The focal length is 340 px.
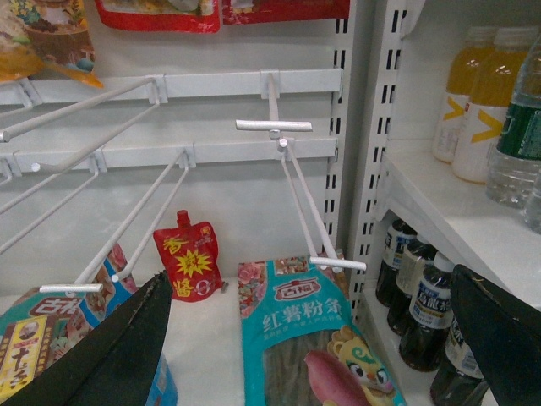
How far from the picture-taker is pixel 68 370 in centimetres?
6.5

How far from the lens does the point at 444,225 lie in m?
0.381

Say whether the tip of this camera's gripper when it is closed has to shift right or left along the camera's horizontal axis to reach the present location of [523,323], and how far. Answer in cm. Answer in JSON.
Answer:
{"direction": "right", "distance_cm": 4.6}

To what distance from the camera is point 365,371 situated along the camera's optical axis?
44.1 centimetres

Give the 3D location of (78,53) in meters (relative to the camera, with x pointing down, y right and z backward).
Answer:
(-0.189, -0.234, -0.397)

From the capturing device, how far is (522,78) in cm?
35.4

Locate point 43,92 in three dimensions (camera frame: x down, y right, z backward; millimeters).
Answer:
(-159, -307, -443)

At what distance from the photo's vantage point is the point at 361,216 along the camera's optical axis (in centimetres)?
63.5

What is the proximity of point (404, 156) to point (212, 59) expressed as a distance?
331 millimetres

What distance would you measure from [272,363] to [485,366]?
16.61 inches

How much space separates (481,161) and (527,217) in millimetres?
101

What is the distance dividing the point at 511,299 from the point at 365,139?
0.521m

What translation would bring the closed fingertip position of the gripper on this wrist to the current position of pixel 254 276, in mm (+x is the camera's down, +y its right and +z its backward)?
(96, -52, -538)

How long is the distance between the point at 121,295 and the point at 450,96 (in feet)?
1.665

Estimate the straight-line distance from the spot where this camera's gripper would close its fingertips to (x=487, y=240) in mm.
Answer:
320

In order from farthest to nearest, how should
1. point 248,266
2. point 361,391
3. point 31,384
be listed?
1. point 248,266
2. point 361,391
3. point 31,384

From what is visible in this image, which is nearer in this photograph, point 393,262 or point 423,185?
point 423,185

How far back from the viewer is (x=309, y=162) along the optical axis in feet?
1.875

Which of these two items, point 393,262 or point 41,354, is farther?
point 393,262

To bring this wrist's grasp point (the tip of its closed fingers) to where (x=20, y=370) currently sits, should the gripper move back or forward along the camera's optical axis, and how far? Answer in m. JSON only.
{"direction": "forward", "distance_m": 0.177}

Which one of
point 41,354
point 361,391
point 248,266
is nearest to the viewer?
point 41,354

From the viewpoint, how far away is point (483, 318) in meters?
0.085

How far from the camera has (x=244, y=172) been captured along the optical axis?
1.853 ft

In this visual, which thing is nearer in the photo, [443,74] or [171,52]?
[171,52]

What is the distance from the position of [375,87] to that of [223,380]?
0.487m

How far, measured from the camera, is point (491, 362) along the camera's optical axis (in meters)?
0.084

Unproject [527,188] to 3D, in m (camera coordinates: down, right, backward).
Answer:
(-0.028, 0.283, -0.378)
